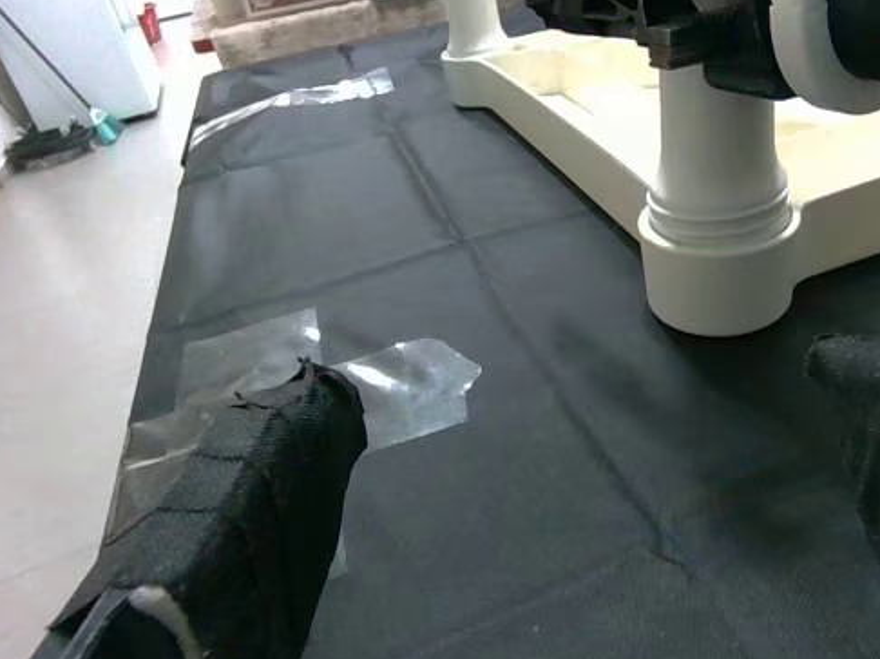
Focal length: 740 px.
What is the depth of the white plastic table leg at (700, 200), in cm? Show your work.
True span ≈ 5.0 cm
Endpoints: (647, 200), (792, 200)
Span in the image = 792 - 647 = 145 px
Depth = focal length × true span / span in the image = 740 × 5.0 / 145 = 25.5 cm
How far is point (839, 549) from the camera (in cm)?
18.9
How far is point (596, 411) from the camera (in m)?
0.246
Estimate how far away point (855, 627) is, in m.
0.172
